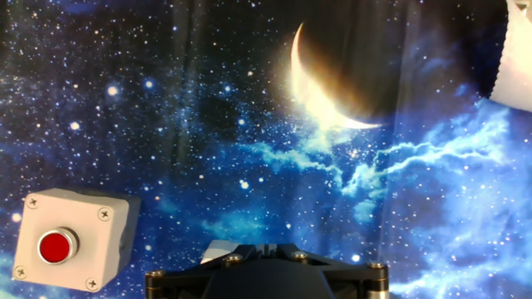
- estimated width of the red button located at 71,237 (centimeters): 3.1
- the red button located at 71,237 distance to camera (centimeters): 30.8
